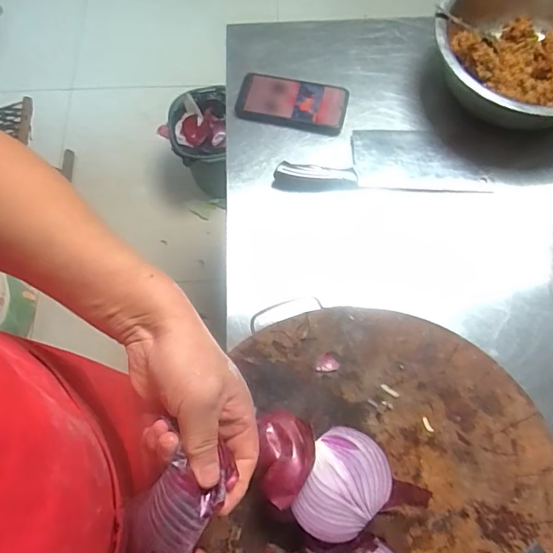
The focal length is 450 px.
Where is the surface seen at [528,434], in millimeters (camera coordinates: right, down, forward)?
(268, 168, 482)

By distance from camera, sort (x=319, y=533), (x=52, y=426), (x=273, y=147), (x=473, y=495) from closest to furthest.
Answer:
(x=52, y=426) → (x=319, y=533) → (x=473, y=495) → (x=273, y=147)

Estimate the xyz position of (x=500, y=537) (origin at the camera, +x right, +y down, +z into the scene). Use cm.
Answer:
(22.2, 25.9, 45.0)

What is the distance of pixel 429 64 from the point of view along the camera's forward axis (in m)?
0.757

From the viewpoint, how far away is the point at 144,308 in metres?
0.343

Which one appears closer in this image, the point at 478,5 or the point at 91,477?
the point at 91,477

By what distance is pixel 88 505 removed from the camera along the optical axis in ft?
1.027

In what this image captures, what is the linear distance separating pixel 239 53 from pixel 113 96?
1.139 m

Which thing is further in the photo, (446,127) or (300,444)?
(446,127)

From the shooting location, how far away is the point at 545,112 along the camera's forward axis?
59.3 centimetres

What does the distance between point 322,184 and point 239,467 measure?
0.442 m

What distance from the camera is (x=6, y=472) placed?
24.2cm

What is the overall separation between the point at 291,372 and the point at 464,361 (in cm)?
19.4

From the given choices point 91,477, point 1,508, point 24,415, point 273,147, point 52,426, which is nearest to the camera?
point 1,508

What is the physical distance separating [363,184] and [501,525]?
0.454 meters

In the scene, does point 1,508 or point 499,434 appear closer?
point 1,508

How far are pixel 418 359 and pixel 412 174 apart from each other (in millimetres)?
294

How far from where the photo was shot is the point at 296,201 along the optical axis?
0.683 meters

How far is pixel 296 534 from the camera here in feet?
1.464

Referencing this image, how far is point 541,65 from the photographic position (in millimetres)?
701

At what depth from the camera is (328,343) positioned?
519mm

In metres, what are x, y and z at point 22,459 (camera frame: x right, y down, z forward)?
(-0.144, 0.103, 0.256)

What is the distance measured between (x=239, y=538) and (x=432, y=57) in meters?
0.760
